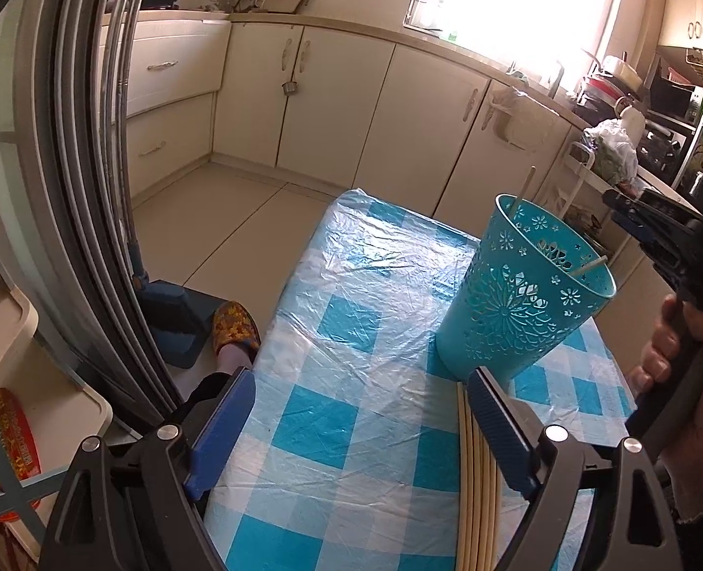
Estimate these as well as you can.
Checking: how far is point (270, 69) from my camera right now?
(A) 0.991 m
(B) 1.829 m
Answer: A
Where along the depth axis is the table near (362, 284), counting from the camera?
(A) 0.338 m
(B) 0.679 m
Answer: A
Please tell me the depth of point (359, 274) as seen from the camera.
(A) 0.349 m
(B) 0.745 m
(C) 0.164 m
(D) 0.077 m
Answer: A
What depth does the camera see the basket near (519, 309) at?
(A) 0.390 m
(B) 0.105 m
(C) 0.203 m
Answer: C
How far away does point (211, 525) sit from the point where this was shot?
(A) 0.302 m
(B) 0.133 m
(C) 0.200 m
Answer: B
Let me know the depth of point (276, 245).
(A) 1.046 m
(B) 0.596 m
(C) 0.339 m
Answer: A
